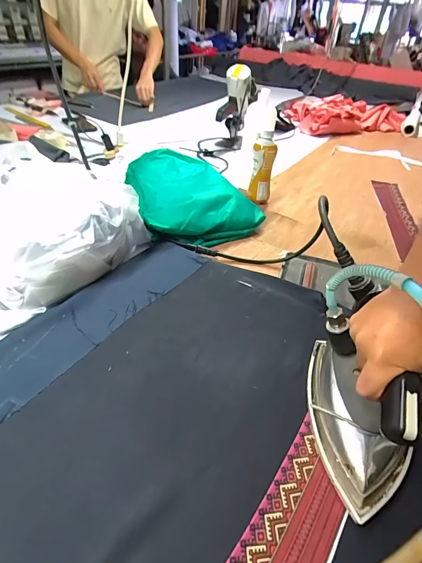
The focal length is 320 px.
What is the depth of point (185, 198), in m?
0.72
